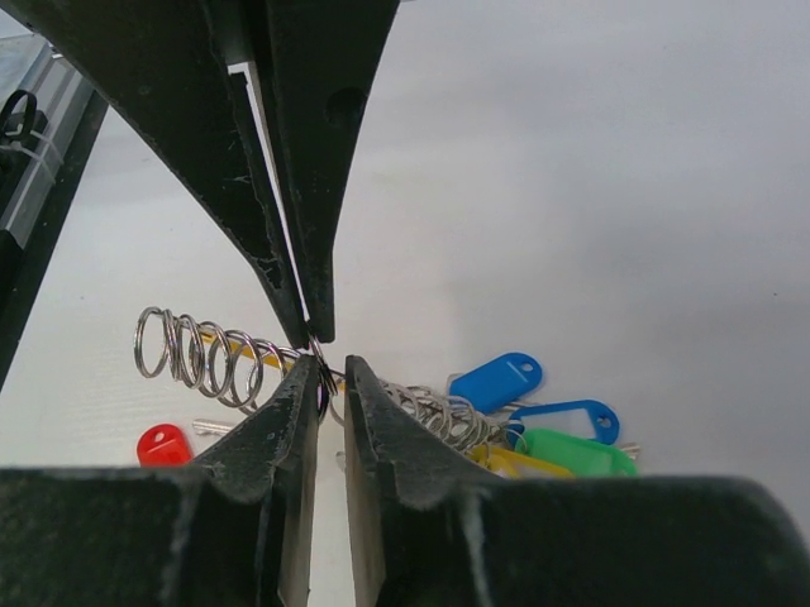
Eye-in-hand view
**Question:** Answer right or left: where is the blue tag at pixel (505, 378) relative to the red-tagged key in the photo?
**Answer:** Right

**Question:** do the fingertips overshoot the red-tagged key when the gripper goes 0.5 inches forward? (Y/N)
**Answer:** N

